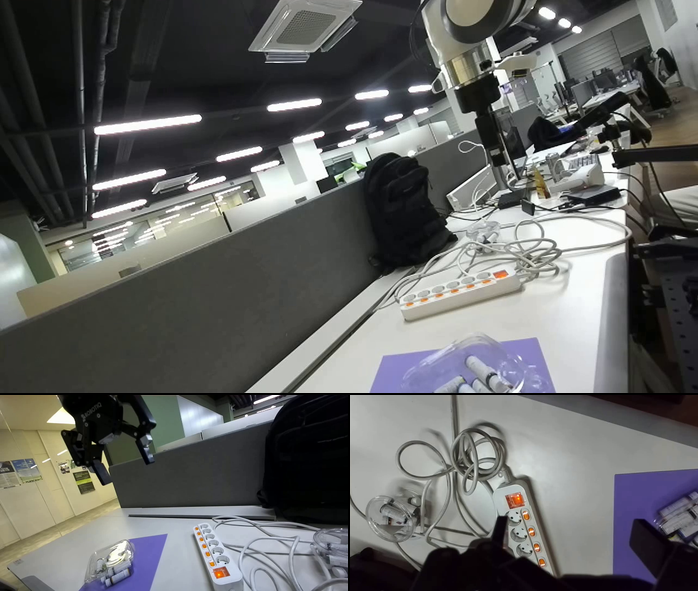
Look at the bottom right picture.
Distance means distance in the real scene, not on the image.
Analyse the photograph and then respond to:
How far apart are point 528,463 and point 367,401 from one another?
380mm

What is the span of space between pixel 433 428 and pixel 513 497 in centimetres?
23.1

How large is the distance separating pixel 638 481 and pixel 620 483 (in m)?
0.035

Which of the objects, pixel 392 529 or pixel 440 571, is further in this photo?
pixel 392 529

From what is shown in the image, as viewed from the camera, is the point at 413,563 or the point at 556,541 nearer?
the point at 556,541

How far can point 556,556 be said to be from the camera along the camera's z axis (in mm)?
567

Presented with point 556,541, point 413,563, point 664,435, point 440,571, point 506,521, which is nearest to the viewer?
point 440,571

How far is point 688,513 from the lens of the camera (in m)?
0.437

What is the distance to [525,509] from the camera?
0.498 m

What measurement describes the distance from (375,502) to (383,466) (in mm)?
93

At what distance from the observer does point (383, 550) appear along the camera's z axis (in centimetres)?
66.5

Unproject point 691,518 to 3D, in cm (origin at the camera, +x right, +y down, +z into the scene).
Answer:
(32.2, 4.9, 43.6)

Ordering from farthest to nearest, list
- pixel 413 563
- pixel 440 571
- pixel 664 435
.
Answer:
pixel 413 563 > pixel 664 435 > pixel 440 571

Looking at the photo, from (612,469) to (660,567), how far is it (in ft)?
1.206

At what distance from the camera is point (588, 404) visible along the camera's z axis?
0.435 m

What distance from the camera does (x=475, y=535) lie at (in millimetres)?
575

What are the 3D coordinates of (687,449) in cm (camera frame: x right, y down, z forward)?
(30.6, -8.1, 42.8)

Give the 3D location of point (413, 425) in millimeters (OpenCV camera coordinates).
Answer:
(-244, -149, 514)

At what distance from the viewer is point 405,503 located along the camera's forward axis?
54.3cm

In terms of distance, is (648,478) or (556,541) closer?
(648,478)

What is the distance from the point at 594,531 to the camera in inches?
20.61

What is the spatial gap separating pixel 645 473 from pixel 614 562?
22.3 cm

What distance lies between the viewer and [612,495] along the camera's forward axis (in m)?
0.486
